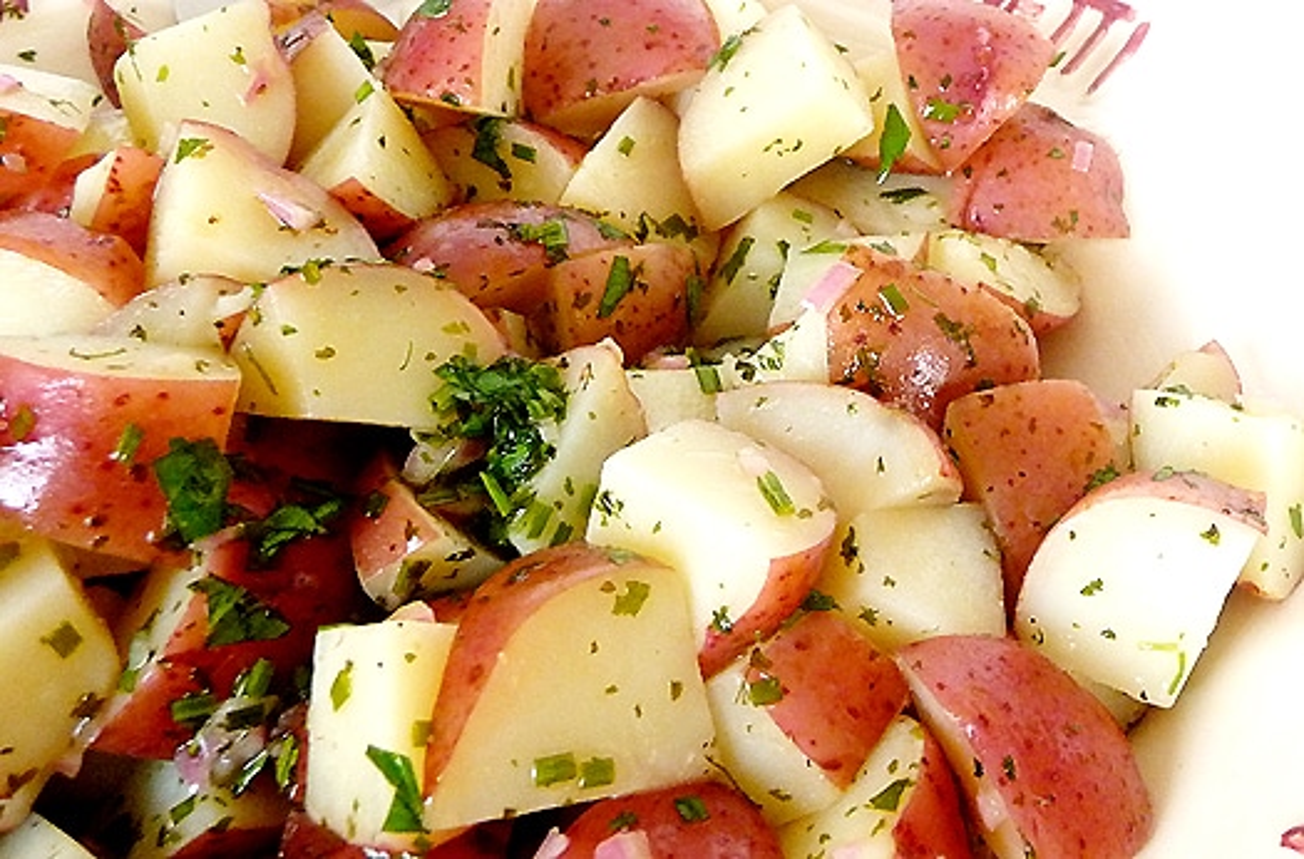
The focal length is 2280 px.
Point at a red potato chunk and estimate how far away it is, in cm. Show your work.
Pixel: (500, 249)
Edge pixels: (386, 254), (629, 242)
Size in the image = √((629 − 386)² + (254 − 242)²) = 243 px
Actual size ≈ 3.5 cm
Distance from the camera = focal length × actual size / size in the image = 2280 × 3.5 / 243 = 32.8 cm
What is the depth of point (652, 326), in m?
0.333
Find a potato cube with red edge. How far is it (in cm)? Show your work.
Pixel: (570, 688)
Edge pixels: (425, 808), (684, 589)
Size in the image = √((684 − 425)² + (808 − 589)²) = 339 px
Actual size ≈ 4.0 cm
Distance from the camera = focal length × actual size / size in the image = 2280 × 4.0 / 339 = 26.9 cm
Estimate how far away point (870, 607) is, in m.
0.293
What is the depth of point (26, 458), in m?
0.271
